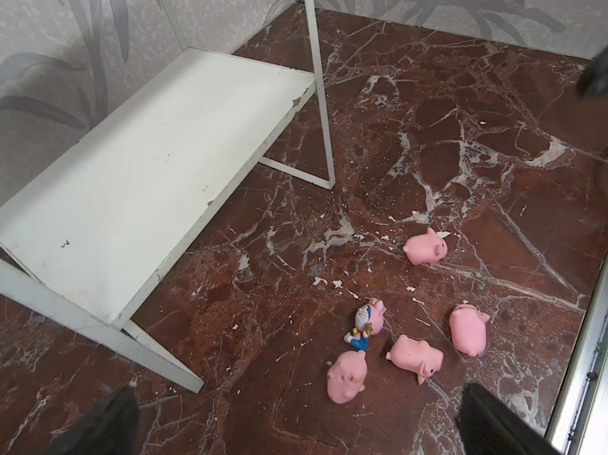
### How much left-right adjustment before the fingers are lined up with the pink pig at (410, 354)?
right by 106 mm

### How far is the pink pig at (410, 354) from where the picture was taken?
~307 mm

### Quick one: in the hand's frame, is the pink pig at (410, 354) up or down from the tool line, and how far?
down by 159 mm

